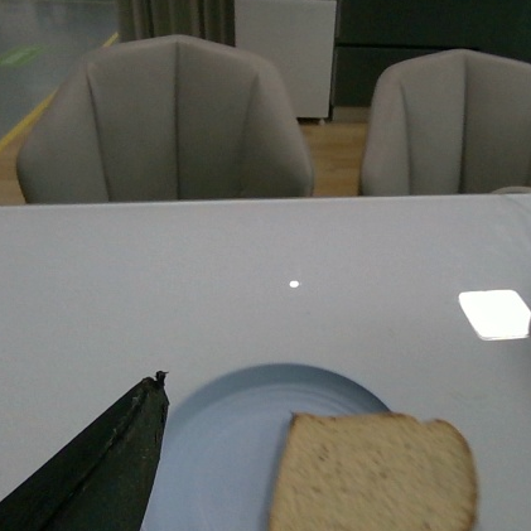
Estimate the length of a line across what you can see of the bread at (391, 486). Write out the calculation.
True span ≈ 13.2 cm
Endpoints: (276, 486), (476, 486)
Apparent span = 476 - 276 = 200 px
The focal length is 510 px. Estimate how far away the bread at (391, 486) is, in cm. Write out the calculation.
Distance from the camera = focal length * true span / apparent span = 510 * 13.2 / 200 = 33.7 cm
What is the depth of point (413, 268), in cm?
61.7
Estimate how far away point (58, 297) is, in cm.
54.0
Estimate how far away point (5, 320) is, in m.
0.506
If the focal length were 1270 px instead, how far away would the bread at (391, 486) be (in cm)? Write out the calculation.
Distance from the camera = focal length * true span / apparent span = 1270 * 13.2 / 200 = 83.8 cm
